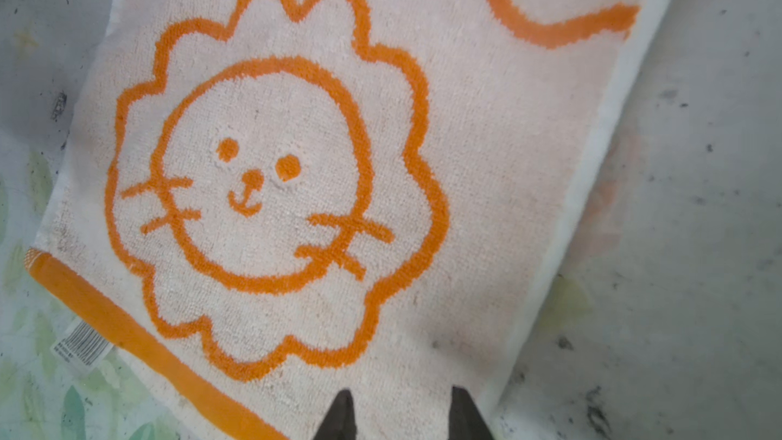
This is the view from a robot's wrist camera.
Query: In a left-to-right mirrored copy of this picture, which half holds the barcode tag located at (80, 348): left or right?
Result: Right.
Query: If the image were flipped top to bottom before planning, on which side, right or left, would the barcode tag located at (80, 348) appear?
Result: Left.
